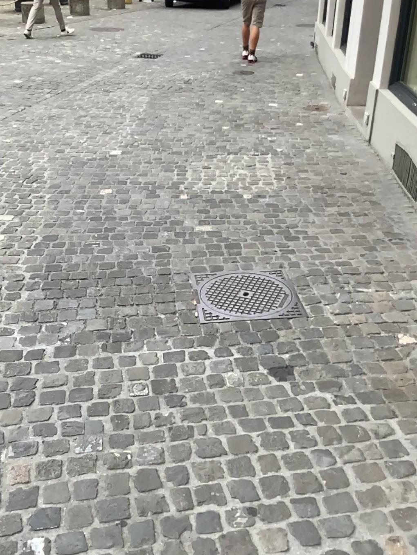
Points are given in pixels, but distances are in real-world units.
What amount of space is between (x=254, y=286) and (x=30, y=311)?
3.70 ft

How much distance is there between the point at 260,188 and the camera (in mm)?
4671

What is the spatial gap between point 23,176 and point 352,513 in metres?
3.71

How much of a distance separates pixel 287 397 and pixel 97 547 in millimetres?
969

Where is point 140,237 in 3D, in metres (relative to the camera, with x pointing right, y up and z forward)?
(-0.41, 0.24, 3.91)

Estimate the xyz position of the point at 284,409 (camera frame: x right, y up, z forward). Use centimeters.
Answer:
(29, -50, 247)

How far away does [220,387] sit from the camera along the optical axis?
258 centimetres

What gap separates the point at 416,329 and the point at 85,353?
1.50m

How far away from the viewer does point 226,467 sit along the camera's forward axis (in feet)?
7.11

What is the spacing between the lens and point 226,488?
2081 millimetres

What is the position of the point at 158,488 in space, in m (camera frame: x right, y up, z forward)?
(-0.16, -0.68, 2.08)

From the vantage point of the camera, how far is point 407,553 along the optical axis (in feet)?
6.13

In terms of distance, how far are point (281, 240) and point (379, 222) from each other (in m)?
0.70

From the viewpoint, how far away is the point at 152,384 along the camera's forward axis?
2.59 meters

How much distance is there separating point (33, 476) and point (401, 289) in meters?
2.06

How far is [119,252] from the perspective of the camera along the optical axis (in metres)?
3.71

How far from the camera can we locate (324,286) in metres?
3.37

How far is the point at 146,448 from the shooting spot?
225 centimetres
